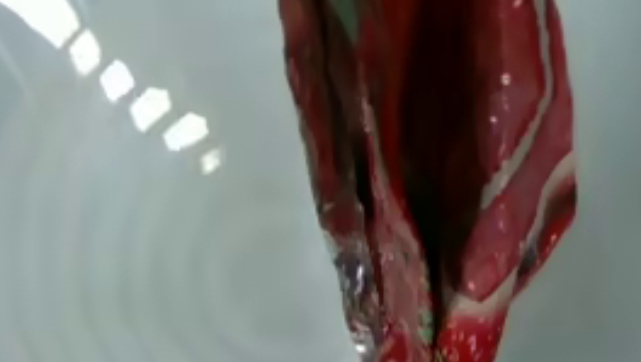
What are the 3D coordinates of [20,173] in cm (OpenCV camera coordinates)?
(-4.8, -0.1, 13.9)

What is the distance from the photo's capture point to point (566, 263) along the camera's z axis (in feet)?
0.413

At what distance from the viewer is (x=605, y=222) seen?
0.122m

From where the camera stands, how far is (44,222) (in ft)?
0.460

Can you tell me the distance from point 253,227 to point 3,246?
4.3 centimetres

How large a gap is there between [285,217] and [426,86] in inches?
1.90

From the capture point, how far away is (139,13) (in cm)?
12.9

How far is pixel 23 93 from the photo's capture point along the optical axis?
135 mm

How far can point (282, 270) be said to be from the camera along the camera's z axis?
134 mm

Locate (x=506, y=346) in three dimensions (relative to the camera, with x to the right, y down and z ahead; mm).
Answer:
(32, 28, 131)

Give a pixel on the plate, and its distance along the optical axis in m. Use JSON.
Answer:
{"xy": [42, 244], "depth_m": 0.141}

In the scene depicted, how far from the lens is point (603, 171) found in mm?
120

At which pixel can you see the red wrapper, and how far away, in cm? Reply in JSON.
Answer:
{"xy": [406, 74], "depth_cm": 9.0}

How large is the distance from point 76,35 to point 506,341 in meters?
0.086

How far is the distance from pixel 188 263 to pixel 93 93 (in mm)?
32

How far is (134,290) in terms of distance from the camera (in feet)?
0.460
